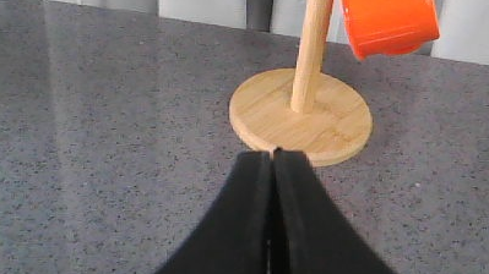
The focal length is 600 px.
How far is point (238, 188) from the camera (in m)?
0.099
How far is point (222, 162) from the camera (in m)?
0.504
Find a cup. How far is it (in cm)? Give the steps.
Pixel: (386, 1)
Edges: (345, 19), (433, 2)
Apparent size = √((433 - 345)² + (19 - 2)²) = 90 px
Actual size ≈ 6.8 cm
Depth = focal length × actual size / apparent size = 600 × 6.8 / 90 = 45.3 cm
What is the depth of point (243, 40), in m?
0.667
